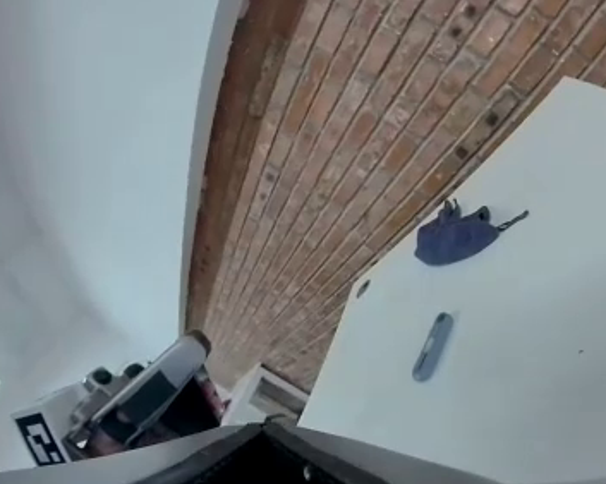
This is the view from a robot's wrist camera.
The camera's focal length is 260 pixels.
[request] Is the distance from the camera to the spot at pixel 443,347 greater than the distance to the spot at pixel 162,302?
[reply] No.
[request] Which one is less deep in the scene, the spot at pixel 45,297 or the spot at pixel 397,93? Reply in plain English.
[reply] Out of the spot at pixel 45,297 and the spot at pixel 397,93, closest to the camera is the spot at pixel 397,93.
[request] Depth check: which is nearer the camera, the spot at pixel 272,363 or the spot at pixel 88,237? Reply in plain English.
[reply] From the camera's viewpoint, the closer of the spot at pixel 272,363 and the spot at pixel 88,237 is the spot at pixel 88,237.
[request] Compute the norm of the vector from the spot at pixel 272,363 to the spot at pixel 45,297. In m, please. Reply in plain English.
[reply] The spot at pixel 272,363 and the spot at pixel 45,297 are 2.74 m apart.
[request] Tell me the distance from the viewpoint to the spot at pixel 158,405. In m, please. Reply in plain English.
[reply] From the lens, the spot at pixel 158,405 is about 0.14 m away.
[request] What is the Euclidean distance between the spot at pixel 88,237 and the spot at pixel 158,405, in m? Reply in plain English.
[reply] Between the spot at pixel 88,237 and the spot at pixel 158,405, the distance is 1.79 m.
